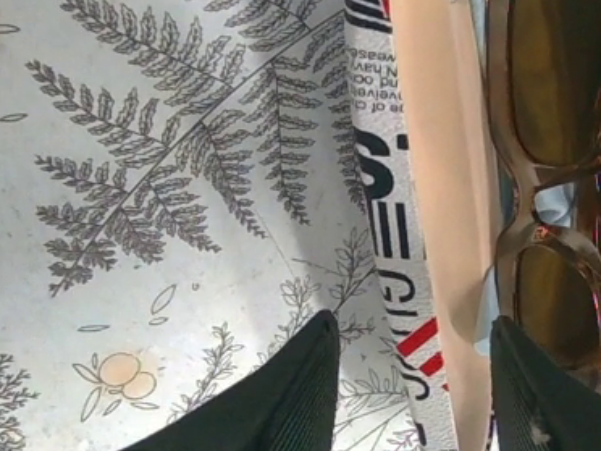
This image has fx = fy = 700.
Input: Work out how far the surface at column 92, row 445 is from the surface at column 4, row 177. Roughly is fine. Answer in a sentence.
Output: My estimate is 76 mm.
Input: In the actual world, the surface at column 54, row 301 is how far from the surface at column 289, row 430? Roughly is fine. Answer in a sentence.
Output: The distance is about 105 mm.
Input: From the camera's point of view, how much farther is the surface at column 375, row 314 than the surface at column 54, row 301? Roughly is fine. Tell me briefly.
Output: Estimated 36 mm.
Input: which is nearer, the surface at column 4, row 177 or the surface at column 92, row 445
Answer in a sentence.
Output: The surface at column 4, row 177 is closer.
